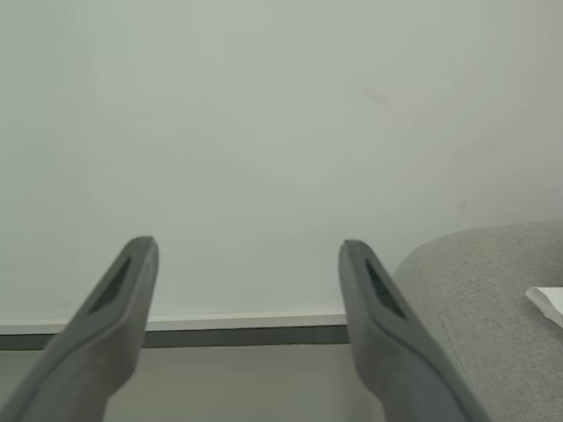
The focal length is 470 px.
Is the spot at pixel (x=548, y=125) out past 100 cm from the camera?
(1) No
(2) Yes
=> 1
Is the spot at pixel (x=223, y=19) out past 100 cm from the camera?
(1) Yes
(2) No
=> 2
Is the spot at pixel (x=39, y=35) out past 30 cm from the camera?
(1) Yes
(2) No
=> 1
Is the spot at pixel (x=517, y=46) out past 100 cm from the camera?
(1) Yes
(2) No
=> 2
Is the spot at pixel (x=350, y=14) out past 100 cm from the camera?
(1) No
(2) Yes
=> 1
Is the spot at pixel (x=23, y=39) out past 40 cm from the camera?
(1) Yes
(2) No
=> 1
